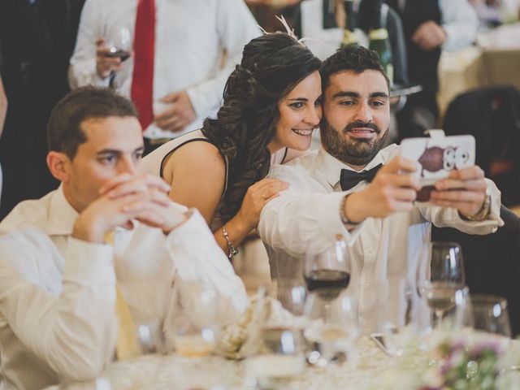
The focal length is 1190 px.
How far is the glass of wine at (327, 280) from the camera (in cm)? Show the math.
Edge pixels: (325, 246), (328, 322)
Physical span ≈ 14.3 cm
Apparent span = √((328 − 325)² + (322 − 246)²) = 76 px
Distance from the camera = focal length × physical span / apparent span = 1190 × 14.3 / 76 = 223.9 cm
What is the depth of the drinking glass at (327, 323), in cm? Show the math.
Edge pixels: (343, 291), (343, 362)
Physical span ≈ 12.2 cm
Apparent span = 362 − 291 = 71 px
Distance from the camera = focal length × physical span / apparent span = 1190 × 12.2 / 71 = 204.5 cm
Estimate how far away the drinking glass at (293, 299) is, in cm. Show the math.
Edge pixels: (297, 279), (297, 315)
Physical span ≈ 6.4 cm
Apparent span = 315 − 279 = 36 px
Distance from the camera = focal length × physical span / apparent span = 1190 × 6.4 / 36 = 211.6 cm
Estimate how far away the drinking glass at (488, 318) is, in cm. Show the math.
Edge pixels: (490, 295), (490, 333)
Physical span ≈ 6.3 cm
Apparent span = 333 − 295 = 38 px
Distance from the camera = focal length × physical span / apparent span = 1190 × 6.3 / 38 = 197.3 cm
